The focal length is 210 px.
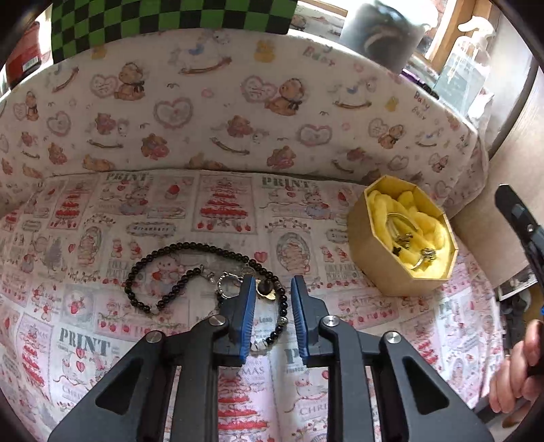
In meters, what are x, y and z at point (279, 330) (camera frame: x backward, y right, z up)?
(-0.129, 0.006, -0.070)

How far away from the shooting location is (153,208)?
0.536 feet

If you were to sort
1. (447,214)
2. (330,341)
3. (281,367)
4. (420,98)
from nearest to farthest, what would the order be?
1. (330,341)
2. (281,367)
3. (420,98)
4. (447,214)

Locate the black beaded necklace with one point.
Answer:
[190,275]

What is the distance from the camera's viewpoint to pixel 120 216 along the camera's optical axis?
150 millimetres

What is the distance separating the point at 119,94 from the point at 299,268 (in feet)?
0.69

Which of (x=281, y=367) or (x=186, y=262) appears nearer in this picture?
(x=281, y=367)

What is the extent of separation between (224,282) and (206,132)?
0.13 meters

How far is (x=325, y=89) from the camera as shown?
0.14m

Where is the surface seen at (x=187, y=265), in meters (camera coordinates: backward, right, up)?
(-0.144, -0.062, -0.028)

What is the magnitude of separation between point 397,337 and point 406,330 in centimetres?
12.3

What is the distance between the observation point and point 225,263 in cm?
15.1

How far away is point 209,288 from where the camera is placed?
0.14m

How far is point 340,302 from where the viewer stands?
15.1cm

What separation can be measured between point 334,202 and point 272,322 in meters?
0.14

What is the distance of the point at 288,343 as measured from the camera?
0.13 meters

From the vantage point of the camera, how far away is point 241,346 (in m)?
0.07

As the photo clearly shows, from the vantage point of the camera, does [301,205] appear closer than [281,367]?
No
